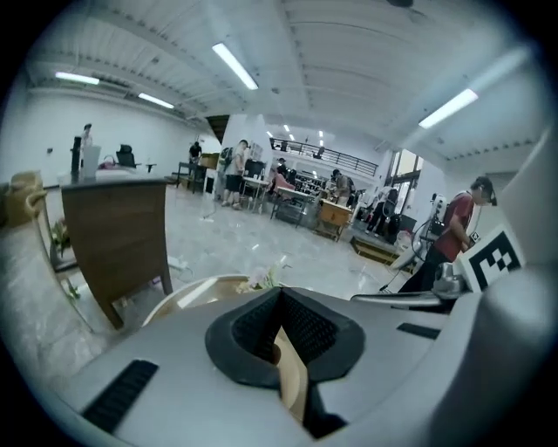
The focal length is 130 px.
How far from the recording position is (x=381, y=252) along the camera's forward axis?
8.084 feet

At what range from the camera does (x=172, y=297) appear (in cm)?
31.4

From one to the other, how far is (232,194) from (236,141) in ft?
5.236

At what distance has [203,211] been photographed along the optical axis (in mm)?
2263

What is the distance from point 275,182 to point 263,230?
1.767m

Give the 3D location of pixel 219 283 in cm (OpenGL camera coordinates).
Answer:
(-23.8, -23.3, -46.1)

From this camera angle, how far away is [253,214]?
9.711ft

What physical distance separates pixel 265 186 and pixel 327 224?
5.768 feet

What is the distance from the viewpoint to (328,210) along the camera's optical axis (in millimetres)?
2632

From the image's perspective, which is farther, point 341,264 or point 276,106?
point 276,106

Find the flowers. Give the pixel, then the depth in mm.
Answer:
[267,278], 456 mm

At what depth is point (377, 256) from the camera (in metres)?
2.270

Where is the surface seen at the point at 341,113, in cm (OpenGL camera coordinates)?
(135.5, 245.7, -225.4)

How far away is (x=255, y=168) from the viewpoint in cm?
327.4

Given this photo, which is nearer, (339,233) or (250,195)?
(339,233)

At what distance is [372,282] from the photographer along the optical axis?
59.49 inches

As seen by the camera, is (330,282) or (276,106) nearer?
(330,282)

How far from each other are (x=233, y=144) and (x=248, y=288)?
3895 mm
